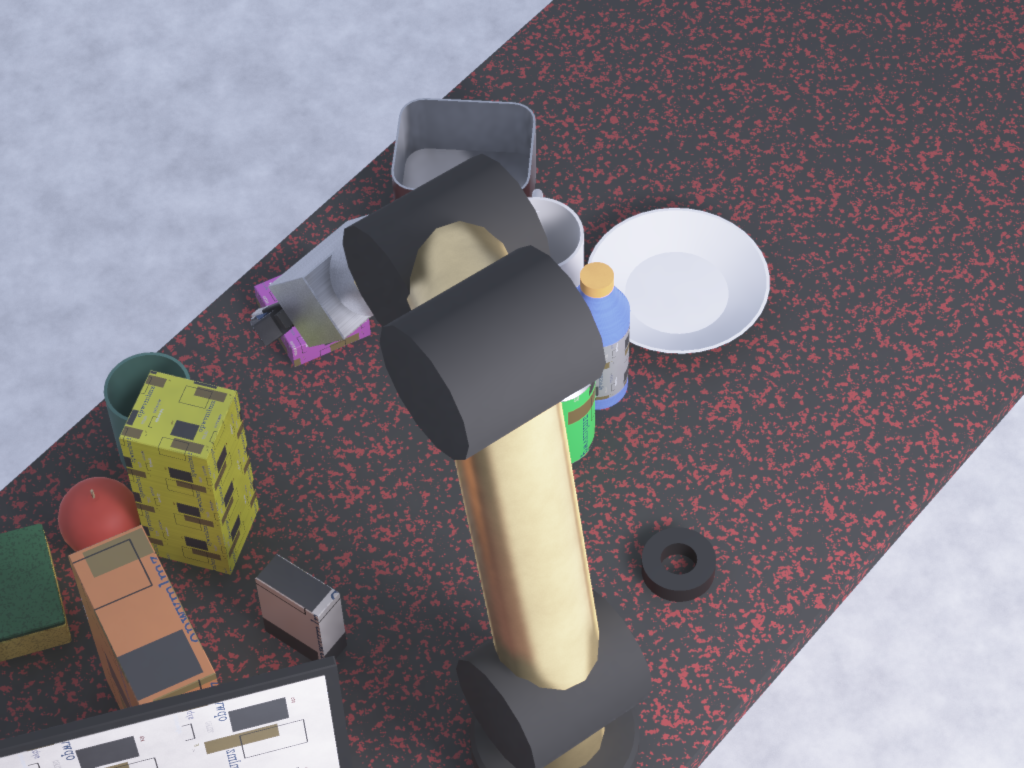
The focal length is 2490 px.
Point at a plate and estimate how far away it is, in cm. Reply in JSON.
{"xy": [685, 278], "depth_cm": 237.0}
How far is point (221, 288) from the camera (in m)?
3.308
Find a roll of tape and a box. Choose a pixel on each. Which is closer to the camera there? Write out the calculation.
Roll of tape: at (678, 582), depth ~ 215.9 cm
Box: at (138, 622), depth ~ 193.3 cm
Comparison: 193.3 < 215.9
Answer: box
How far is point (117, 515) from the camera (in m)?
2.163
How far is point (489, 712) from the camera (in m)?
1.979
